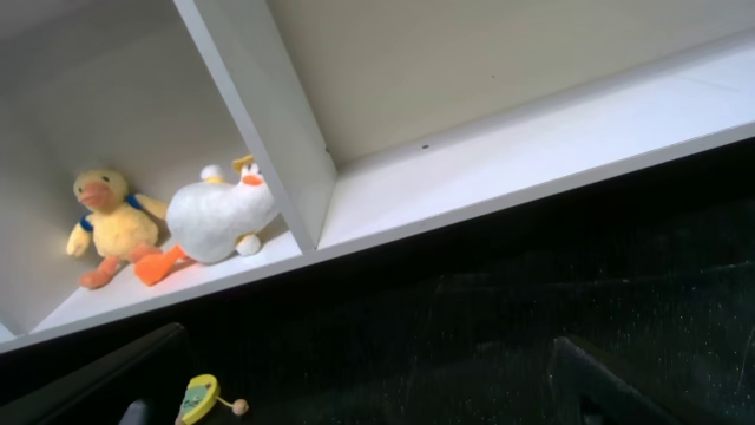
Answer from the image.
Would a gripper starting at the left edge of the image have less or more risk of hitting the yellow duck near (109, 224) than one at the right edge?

More

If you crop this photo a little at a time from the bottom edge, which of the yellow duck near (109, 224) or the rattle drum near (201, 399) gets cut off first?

The rattle drum

